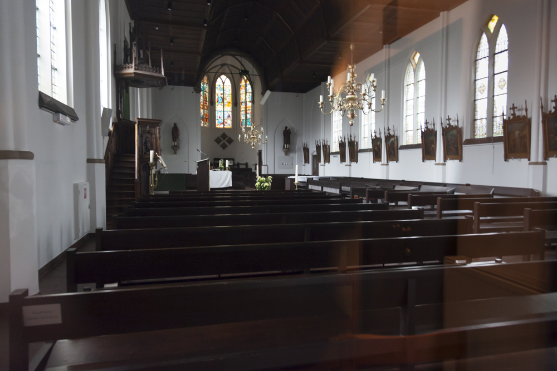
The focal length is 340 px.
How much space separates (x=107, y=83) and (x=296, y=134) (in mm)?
14276

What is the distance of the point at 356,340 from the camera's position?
1304 mm

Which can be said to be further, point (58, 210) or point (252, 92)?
point (252, 92)

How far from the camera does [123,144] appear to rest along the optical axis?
10531mm

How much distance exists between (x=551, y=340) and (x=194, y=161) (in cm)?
1901

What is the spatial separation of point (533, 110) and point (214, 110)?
68.8ft

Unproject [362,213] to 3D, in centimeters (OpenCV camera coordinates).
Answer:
(88, 29, 360)

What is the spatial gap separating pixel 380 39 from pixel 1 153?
12.6 meters

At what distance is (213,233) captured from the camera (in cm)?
272

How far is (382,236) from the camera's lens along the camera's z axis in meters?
3.10

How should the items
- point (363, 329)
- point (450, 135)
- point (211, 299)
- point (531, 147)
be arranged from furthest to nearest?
1. point (450, 135)
2. point (531, 147)
3. point (363, 329)
4. point (211, 299)

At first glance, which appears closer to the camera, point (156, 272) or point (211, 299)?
point (211, 299)

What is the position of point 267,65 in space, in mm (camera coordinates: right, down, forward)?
(-648, -6826, 19531)

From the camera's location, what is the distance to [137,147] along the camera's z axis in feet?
29.2

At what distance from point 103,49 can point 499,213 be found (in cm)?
862

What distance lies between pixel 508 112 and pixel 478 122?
1176mm

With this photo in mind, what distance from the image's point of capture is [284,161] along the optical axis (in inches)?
846

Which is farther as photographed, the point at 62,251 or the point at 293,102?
the point at 293,102

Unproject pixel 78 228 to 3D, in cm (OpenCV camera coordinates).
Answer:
(-315, 68, 544)

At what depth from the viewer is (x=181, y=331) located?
1872 mm

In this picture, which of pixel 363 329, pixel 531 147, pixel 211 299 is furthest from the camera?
pixel 531 147

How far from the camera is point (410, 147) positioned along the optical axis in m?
11.5

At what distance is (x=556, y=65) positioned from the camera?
6.74 metres
